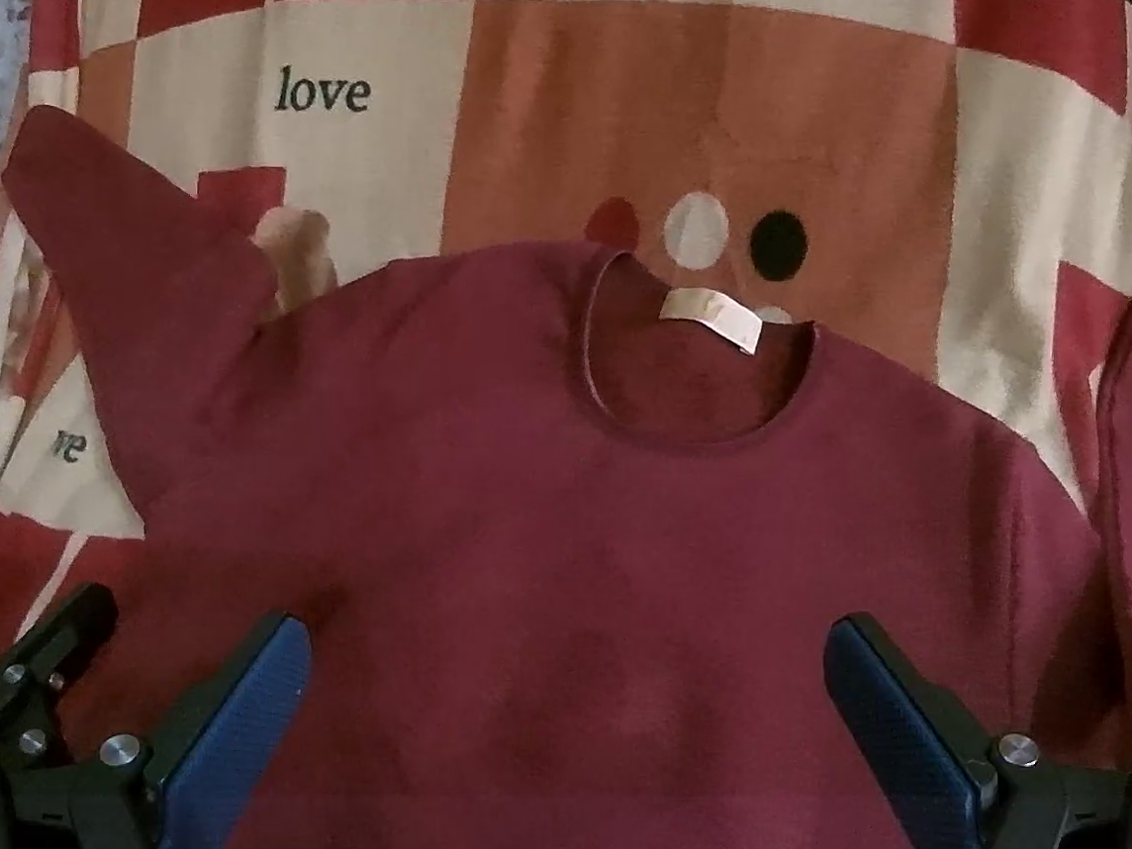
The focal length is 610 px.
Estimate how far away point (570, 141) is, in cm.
27.4
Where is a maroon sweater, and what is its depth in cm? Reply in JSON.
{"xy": [573, 535], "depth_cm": 21.1}
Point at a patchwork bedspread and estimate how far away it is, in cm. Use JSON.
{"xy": [711, 70], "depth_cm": 24.3}
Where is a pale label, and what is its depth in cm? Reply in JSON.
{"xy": [711, 315], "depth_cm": 26.4}
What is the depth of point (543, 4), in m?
0.244
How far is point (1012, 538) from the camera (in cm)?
17.6
